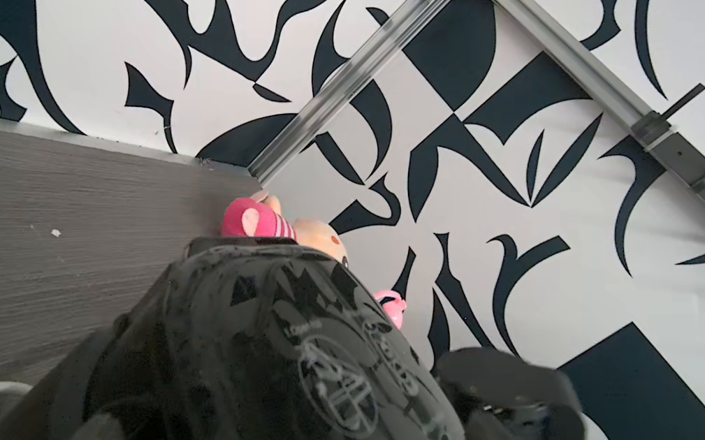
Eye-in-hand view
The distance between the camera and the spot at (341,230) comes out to 31 in.
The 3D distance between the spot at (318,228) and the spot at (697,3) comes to 21 in.
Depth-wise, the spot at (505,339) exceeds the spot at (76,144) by 9 in.
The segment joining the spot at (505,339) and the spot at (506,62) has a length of 14 in.
